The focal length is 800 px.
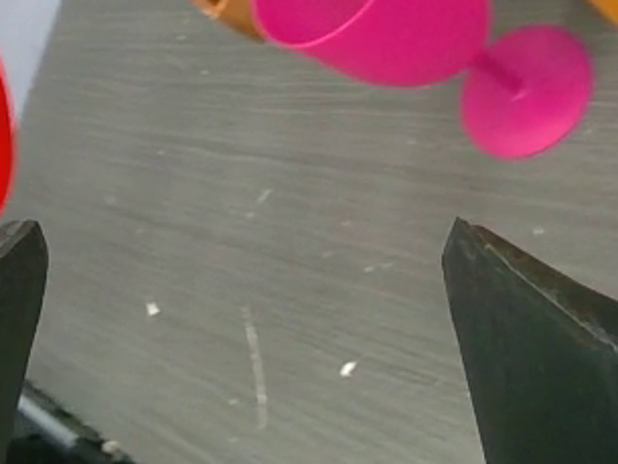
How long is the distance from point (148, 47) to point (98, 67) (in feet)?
0.256

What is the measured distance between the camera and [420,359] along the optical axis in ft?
1.426

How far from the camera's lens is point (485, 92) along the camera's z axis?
0.437 meters

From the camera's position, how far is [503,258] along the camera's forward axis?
0.124 metres

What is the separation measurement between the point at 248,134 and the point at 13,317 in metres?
0.444

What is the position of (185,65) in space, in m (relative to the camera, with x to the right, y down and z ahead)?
(-0.102, -0.136, 0.638)

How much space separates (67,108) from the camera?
755mm

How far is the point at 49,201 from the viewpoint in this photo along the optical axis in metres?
0.734

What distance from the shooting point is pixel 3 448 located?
0.128m

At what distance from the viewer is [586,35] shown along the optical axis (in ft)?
1.348

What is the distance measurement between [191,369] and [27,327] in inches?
16.45

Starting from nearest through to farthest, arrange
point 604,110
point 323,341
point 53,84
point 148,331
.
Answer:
point 604,110 < point 323,341 < point 148,331 < point 53,84

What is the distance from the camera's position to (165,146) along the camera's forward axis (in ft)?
2.071

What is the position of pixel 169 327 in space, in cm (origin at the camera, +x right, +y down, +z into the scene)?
(-10.1, 6.7, 57.5)

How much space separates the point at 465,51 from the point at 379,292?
0.549 feet

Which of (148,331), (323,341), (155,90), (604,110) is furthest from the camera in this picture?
(155,90)

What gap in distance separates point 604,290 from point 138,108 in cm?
42.8

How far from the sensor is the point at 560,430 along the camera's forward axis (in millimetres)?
101

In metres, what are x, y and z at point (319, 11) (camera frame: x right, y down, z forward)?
(0.004, -0.094, 0.333)

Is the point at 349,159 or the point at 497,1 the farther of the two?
the point at 349,159

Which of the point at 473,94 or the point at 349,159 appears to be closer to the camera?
the point at 473,94

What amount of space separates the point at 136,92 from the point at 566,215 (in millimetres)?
410

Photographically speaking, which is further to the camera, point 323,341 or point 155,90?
point 155,90
